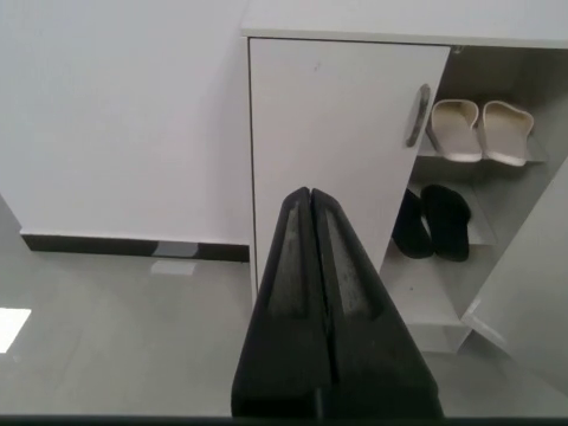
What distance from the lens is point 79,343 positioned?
941mm

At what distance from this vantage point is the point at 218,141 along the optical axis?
84.4 centimetres

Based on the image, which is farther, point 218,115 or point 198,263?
point 198,263

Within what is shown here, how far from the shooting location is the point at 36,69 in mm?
747

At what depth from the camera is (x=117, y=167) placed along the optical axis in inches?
35.55

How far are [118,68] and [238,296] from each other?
2.014ft

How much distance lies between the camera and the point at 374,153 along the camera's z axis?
601 mm

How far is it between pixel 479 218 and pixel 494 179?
0.086 metres

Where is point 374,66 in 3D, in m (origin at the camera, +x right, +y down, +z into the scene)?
(0.119, -0.193, 0.514)

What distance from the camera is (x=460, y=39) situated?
0.488 meters

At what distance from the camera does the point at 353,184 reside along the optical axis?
0.641 metres

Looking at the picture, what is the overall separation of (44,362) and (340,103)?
35.76 inches

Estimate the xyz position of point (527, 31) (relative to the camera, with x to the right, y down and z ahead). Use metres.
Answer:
(0.321, -0.240, 0.513)

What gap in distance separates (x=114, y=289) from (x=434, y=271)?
0.836m

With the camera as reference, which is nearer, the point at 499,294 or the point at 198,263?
the point at 499,294

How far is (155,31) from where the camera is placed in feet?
2.260

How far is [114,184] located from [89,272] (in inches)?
11.72

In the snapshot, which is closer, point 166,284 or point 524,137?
point 524,137

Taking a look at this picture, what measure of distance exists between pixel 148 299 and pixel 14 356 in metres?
0.332

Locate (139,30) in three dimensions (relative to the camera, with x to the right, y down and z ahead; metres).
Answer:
(-0.259, -0.326, 0.688)

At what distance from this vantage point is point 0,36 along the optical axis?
705 mm
